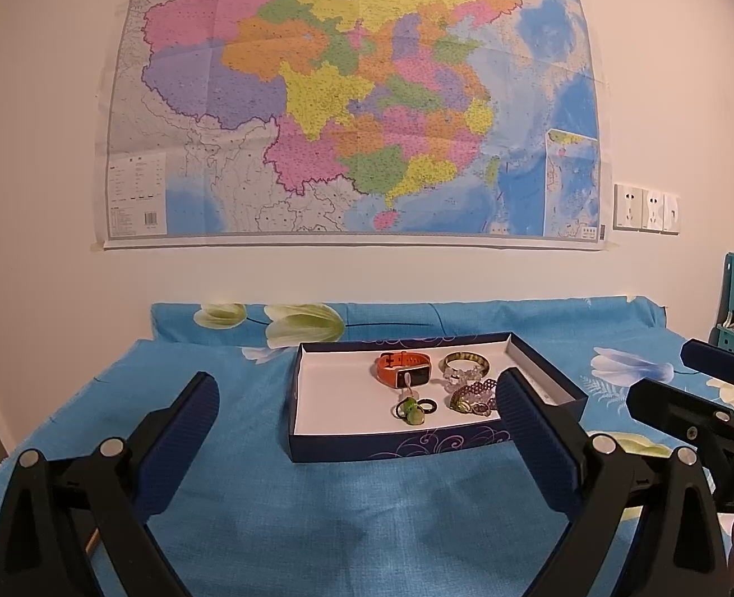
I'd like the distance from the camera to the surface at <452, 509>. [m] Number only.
0.222

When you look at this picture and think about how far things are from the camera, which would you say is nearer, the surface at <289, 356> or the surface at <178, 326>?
surface at <289, 356>

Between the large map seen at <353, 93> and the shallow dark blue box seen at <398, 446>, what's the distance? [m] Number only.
0.468

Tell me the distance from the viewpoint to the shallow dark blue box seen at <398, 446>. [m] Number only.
0.275

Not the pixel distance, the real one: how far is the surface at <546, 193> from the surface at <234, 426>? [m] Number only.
0.574

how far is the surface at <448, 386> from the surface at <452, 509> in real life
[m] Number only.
0.177

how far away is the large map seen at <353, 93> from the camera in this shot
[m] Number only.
0.451

